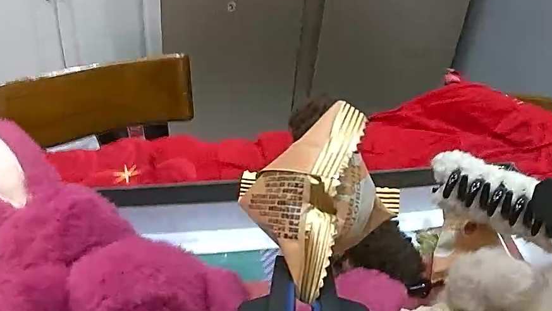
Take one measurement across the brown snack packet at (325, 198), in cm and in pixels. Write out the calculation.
Physical size ≈ 3.8 cm
Edge pixels: (287, 149), (358, 241)
Apparent size = √((358 − 287)² + (241 − 149)²) = 116 px
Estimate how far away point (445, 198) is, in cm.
19.2
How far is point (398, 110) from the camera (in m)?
0.368
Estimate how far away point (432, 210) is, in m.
0.256
